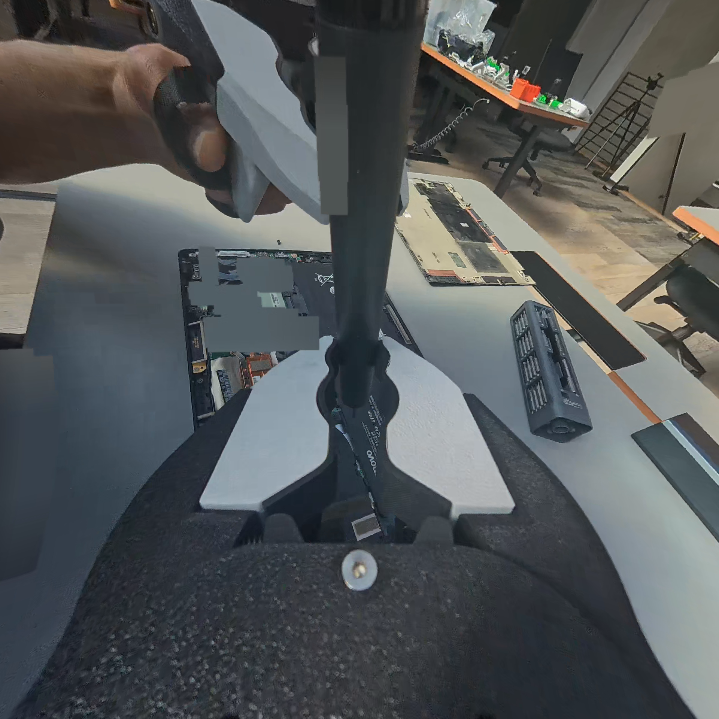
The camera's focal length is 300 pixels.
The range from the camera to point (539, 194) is 334.3 cm.
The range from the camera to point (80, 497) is 18.0 cm.
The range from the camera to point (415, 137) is 331.9 cm.
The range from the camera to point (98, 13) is 179.8 cm.
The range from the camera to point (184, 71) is 12.0 cm.
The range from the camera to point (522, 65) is 197.5 cm.
